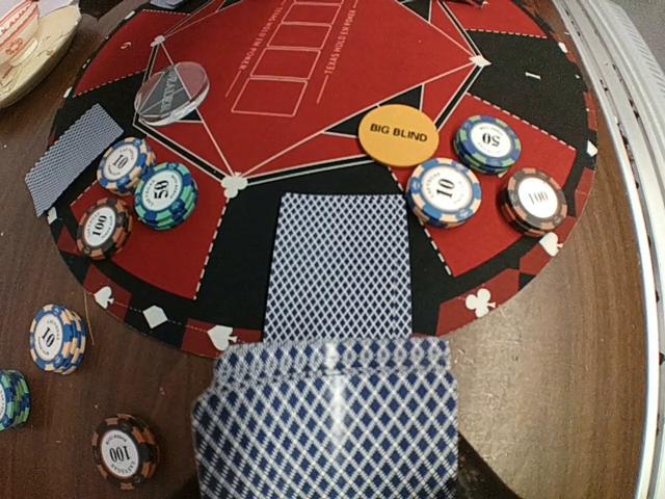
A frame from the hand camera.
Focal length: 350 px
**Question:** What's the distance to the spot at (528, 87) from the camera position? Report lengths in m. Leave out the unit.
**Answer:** 0.218

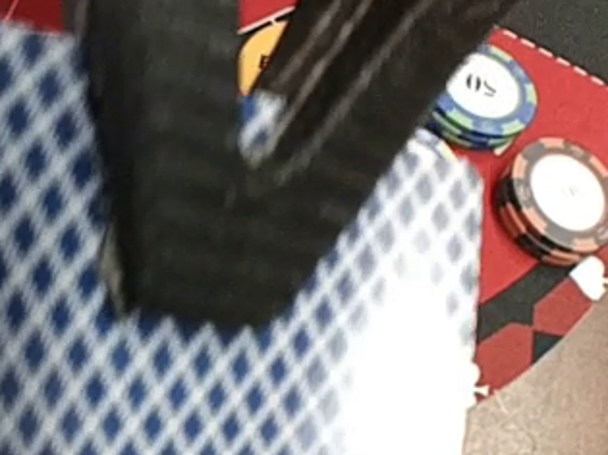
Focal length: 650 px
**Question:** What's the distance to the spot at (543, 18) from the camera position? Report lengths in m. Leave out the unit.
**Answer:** 0.243

